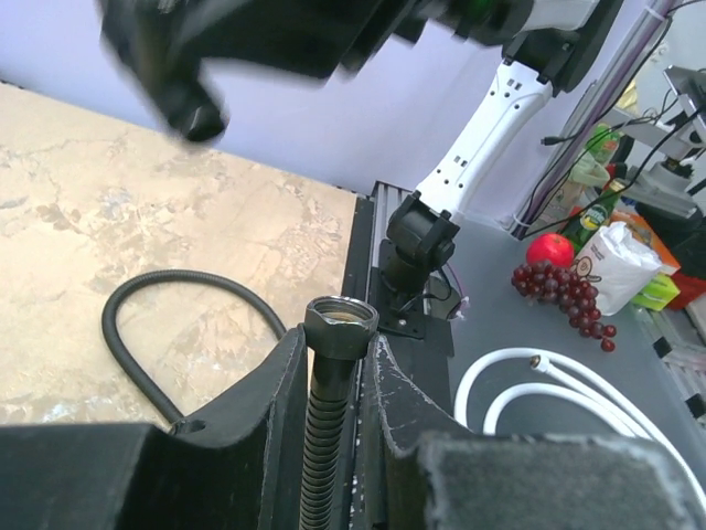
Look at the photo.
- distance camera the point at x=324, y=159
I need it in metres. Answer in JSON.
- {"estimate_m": 0.844}
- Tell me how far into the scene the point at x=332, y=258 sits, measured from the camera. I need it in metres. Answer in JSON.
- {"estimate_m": 0.662}
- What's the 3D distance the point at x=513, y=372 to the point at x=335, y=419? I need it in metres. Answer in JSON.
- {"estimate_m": 0.497}
